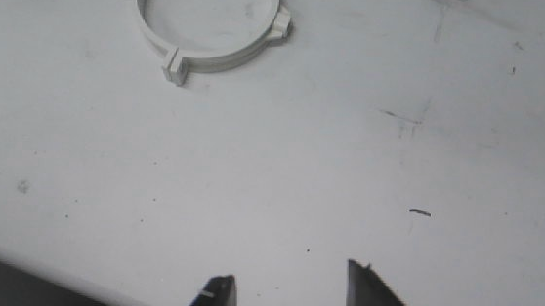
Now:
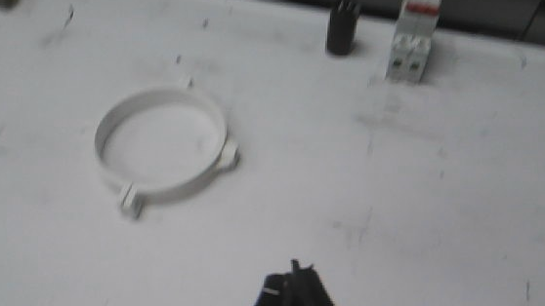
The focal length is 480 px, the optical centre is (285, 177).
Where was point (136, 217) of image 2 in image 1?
[181, 84]
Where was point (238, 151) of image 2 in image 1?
[292, 21]
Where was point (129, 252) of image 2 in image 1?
[174, 121]
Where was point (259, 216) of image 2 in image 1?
[308, 97]
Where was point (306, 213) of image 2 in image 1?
[358, 99]
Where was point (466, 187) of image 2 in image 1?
[536, 87]
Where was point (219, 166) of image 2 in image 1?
[270, 37]
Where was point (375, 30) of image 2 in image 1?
out of view
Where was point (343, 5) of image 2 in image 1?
out of view
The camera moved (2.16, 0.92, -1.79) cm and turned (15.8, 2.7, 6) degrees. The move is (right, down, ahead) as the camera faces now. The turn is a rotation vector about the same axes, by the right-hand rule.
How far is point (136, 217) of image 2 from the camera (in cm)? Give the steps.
Match in image 1: (181, 84)
Lens distortion: small
Corrected for the turn = (181, 84) rotated by (-15.8, -2.7, -6) degrees = (156, 230)
Shift in x = 156 - 136 = 20 px
Pixels from centre = 156 - 285 = -129 px
Depth = (focal length * move right - pixels from centre * move ahead) / shift = (480 * 2.16 - (-129) * (-1.79)) / 20 = (1036.8 - 230.91) / 20 = 805.89 / 20 = 40.3 cm
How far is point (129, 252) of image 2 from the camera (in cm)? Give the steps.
Match in image 1: (174, 121)
Lens distortion: small
Corrected for the turn = (174, 121) rotated by (-15.8, -2.7, -6) degrees = (150, 268)
Shift in x = 150 - 129 = 21 px
Pixels from centre = 150 - 285 = -135 px
Depth = (focal length * move right - pixels from centre * move ahead) / shift = (480 * 2.16 - (-135) * (-1.79)) / 21 = (1036.8 - 241.65) / 21 = 795.15 / 21 = 37.9 cm
